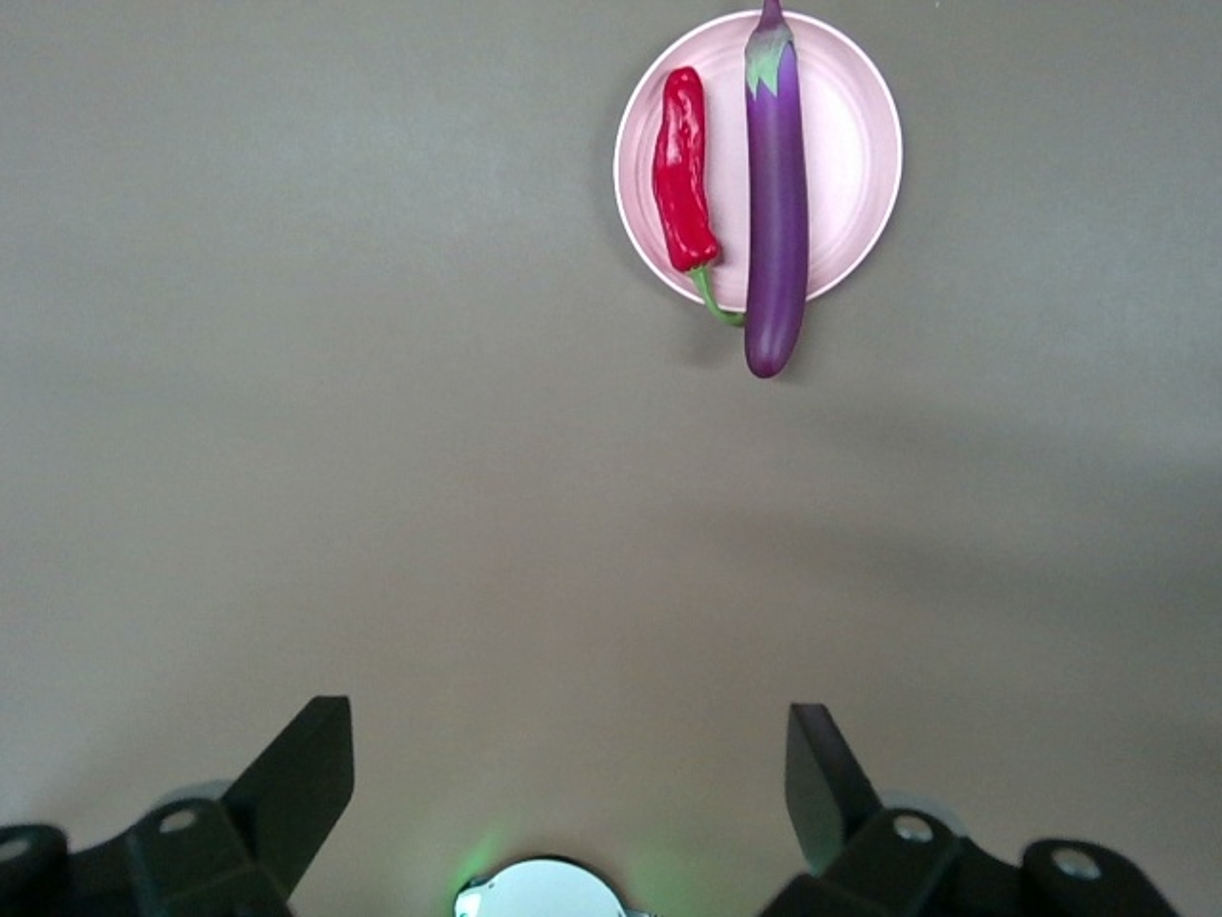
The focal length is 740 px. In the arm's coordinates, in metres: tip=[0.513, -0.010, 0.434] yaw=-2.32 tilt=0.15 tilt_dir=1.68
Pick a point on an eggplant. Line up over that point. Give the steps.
Eggplant: pixel (778, 266)
Going straight down, the gripper lands at: (658, 432)
Gap right in the picture ~ 0.084 m
Gap up in the picture ~ 0.123 m
Picture right, in the arm's axes = (cos(yaw), sin(yaw)) = (cos(-2.32), sin(-2.32)) = (-0.681, -0.732)
Picture up, in the arm's axes = (-sin(yaw), cos(yaw)) = (0.732, -0.681)
Move = gap right * picture right + gap up * picture up = 0.084 * (-0.681, -0.732) + 0.123 * (0.732, -0.681) = (0.033, -0.145) m
Goal = tip + move = (0.513, -0.010) + (0.033, -0.145) = (0.546, -0.155) m
Length of the move = sqrt(0.033**2 + (-0.145)**2) = 0.149 m
Already lined up (within 0.02 m)? 0.149 >= 0.02, so no
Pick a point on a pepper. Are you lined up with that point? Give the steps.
Pepper: pixel (694, 249)
Going straight down, the gripper lands at: (658, 432)
Gap right in the picture ~ 0.028 m
Gap up in the picture ~ 0.138 m
Picture right, in the arm's axes = (cos(yaw), sin(yaw)) = (cos(-2.32), sin(-2.32)) = (-0.681, -0.732)
Picture up, in the arm's axes = (-sin(yaw), cos(yaw)) = (0.732, -0.681)
Move = gap right * picture right + gap up * picture up = 0.028 * (-0.681, -0.732) + 0.138 * (0.732, -0.681) = (0.082, -0.114) m
Goal = tip + move = (0.513, -0.010) + (0.082, -0.114) = (0.595, -0.124) m
Length of the move = sqrt(0.082**2 + (-0.114)**2) = 0.140 m
Lined up (within 0.02 m)? 0.140 >= 0.02, so no
